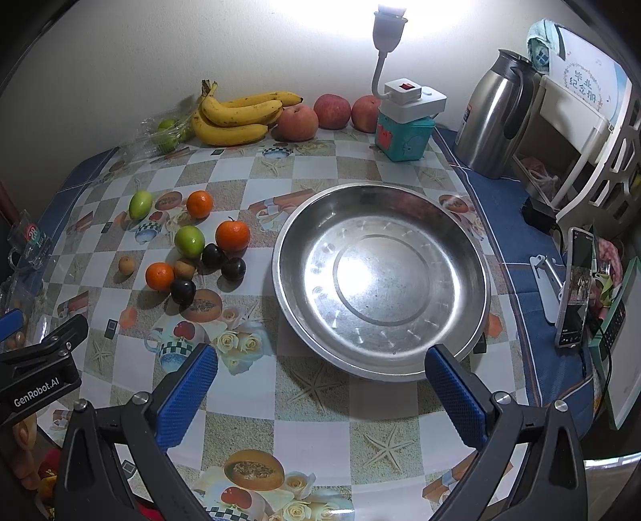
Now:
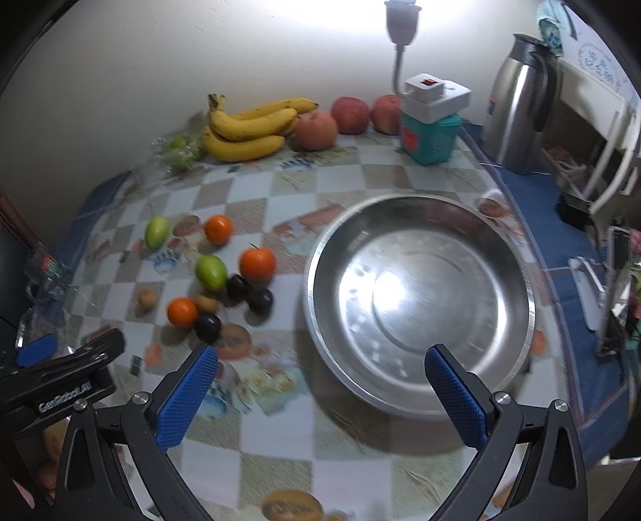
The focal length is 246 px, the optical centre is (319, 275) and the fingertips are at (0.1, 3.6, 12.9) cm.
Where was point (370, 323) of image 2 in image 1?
[332, 294]
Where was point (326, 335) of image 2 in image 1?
[291, 302]
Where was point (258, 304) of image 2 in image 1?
[231, 272]
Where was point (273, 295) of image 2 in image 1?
[245, 265]
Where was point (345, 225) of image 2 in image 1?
[314, 205]
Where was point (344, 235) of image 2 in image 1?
[312, 214]
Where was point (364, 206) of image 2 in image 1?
[333, 190]
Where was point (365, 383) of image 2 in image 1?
[328, 348]
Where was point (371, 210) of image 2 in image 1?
[339, 195]
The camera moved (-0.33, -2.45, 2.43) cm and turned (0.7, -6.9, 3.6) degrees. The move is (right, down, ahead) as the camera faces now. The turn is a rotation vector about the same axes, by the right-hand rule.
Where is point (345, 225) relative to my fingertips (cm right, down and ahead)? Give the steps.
Same point in image 1: (314, 205)
Lens distortion: small
Corrected for the turn = (314, 205) rotated by (-0.7, 6.9, -3.6) degrees = (339, 208)
Parallax in y = 208 - 225 = -17 px
Pixels from centre = 208 - 275 = -67 px
Depth = (focal length · move down - pixels from centre · move ahead) / parallax = (246 · (-2.45) - (-67) · 2.43) / (-17) = (-602.7 - (-162.81)) / (-17) = -439.89 / (-17) = 25.9 cm
Right of the camera = (x - centre x) · depth / focal length = (345 - 319) · 25.9 / 246 = 2.7 cm
Down from the camera = (y - centre y) · depth / focal length = (225 - 275) · 25.9 / 246 = -5.3 cm
Offset = (right, down, depth) - fingertips = (2.7, -5.3, 25.9) - (0.1, 3.6, 12.9) = (2.6, -8.9, 13.0) cm
Would the fingertips close on that exact spot? no
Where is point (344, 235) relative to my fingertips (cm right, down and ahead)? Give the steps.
Same point in image 1: (312, 214)
Lens distortion: small
Corrected for the turn = (312, 214) rotated by (-0.7, 6.9, -3.6) degrees = (338, 217)
Parallax in y = 217 - 235 = -18 px
Pixels from centre = 217 - 275 = -58 px
Depth = (focal length · move down - pixels from centre · move ahead) / parallax = (246 · (-2.45) - (-58) · 2.43) / (-18) = (-602.7 - (-140.94)) / (-18) = -461.76 / (-18) = 25.7 cm
Right of the camera = (x - centre x) · depth / focal length = (344 - 319) · 25.7 / 246 = 2.6 cm
Down from the camera = (y - centre y) · depth / focal length = (235 - 275) · 25.7 / 246 = -4.2 cm
Offset = (right, down, depth) - fingertips = (2.6, -4.2, 25.7) - (0.1, 3.6, 12.9) = (2.5, -7.8, 12.8) cm
Would the fingertips close on that exact spot? no
